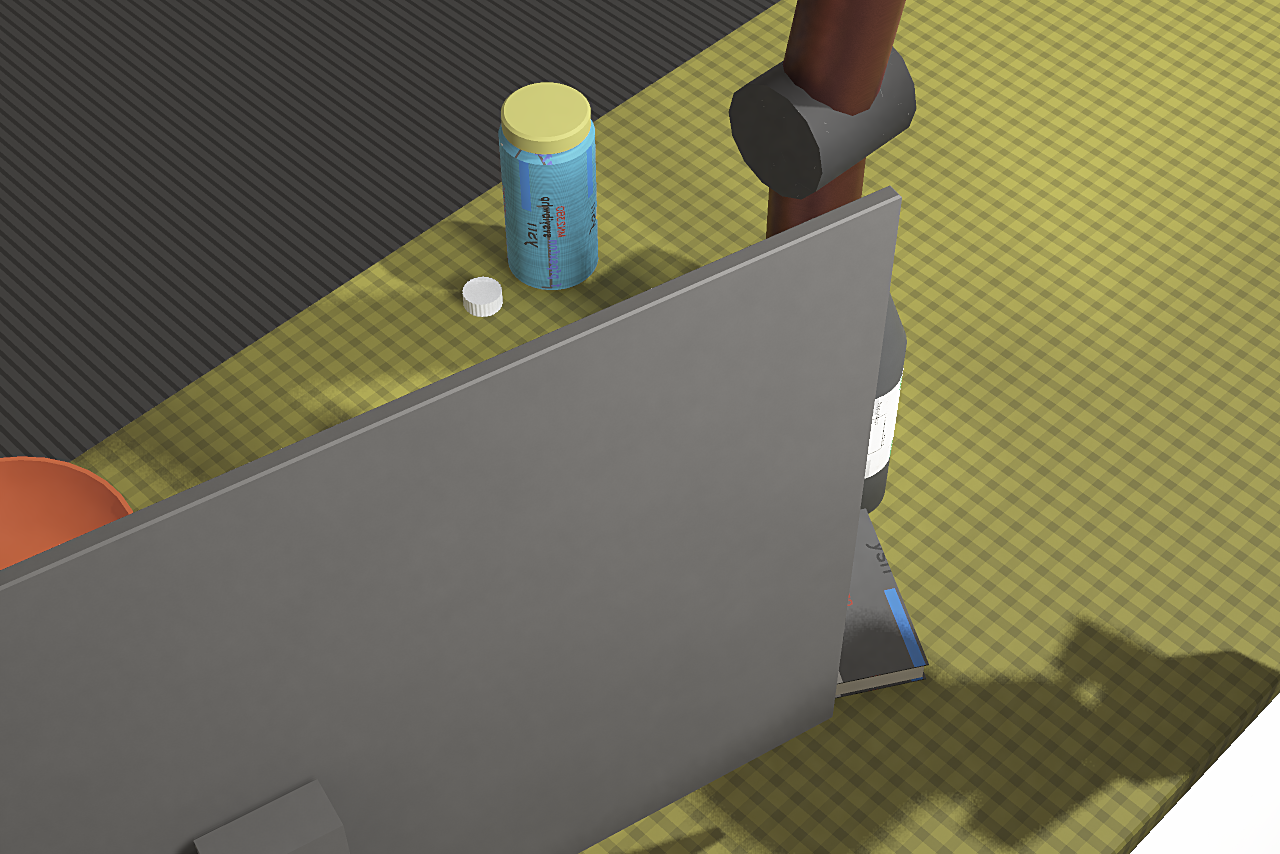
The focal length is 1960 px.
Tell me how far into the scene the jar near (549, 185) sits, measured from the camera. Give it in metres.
That's 1.30 m.
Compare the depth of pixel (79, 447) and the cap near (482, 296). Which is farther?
Pixel (79, 447) is the more distant one.
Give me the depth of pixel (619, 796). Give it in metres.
Looks like 0.97 m.
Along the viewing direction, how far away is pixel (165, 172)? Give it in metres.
It's 2.85 m away.
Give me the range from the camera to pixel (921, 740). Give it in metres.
Close to 1.14 m.
